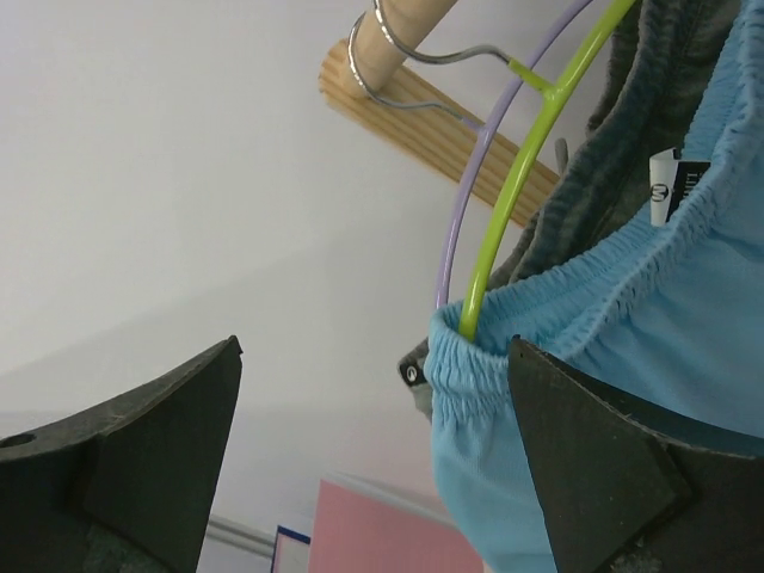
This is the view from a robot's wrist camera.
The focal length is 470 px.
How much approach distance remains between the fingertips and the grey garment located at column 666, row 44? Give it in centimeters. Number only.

18

